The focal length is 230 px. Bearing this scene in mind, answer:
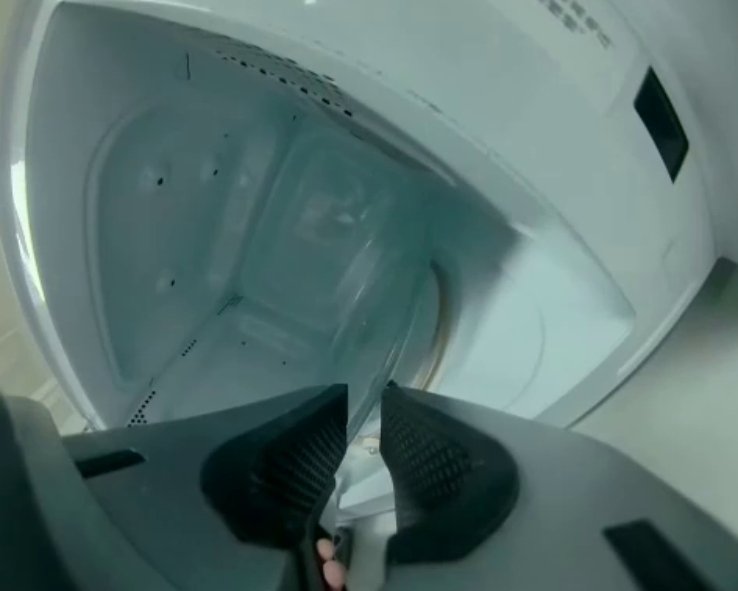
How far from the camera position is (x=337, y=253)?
0.980ft

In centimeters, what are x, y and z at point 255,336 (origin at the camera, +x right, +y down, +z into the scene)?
(-16.2, 6.1, 31.8)

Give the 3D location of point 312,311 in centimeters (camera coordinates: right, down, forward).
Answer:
(-8.5, 2.4, 35.2)

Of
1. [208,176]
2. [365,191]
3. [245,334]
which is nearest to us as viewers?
[208,176]

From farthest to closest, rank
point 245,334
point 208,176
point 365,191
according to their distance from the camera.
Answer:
point 245,334 > point 365,191 > point 208,176

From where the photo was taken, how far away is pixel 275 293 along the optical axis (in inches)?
13.23

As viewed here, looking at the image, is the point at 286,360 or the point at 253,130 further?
the point at 286,360

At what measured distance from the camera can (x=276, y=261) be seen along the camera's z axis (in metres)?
0.307

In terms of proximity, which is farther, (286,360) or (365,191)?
(286,360)

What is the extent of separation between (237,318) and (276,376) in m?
0.099

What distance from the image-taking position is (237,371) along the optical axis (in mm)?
271

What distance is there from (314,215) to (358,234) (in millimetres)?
59

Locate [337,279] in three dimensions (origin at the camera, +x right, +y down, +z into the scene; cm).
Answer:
(-4.3, -2.1, 32.0)

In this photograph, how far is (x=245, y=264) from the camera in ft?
0.997

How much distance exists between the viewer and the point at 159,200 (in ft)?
0.393

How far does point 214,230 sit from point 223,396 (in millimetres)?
188

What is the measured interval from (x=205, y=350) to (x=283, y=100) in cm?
28.4

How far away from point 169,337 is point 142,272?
92 millimetres

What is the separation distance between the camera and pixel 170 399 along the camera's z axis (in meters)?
0.188

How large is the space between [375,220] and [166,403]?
302 mm

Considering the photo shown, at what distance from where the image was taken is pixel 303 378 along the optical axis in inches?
12.66

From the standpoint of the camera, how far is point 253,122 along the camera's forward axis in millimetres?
151

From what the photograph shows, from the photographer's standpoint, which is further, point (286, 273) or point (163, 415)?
point (286, 273)
